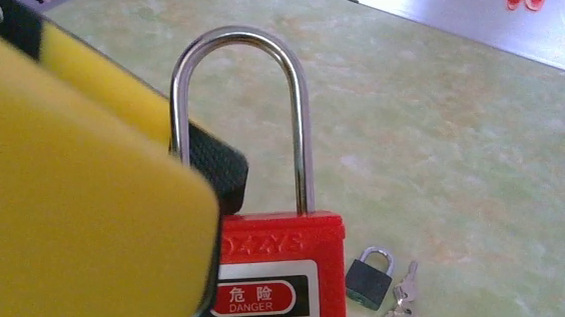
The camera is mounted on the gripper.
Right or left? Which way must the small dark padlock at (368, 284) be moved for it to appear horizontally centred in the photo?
left

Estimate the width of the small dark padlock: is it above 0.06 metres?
Nope

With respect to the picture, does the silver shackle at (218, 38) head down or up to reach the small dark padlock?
down

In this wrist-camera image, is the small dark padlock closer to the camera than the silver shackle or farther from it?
farther

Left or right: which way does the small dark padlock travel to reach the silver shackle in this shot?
left

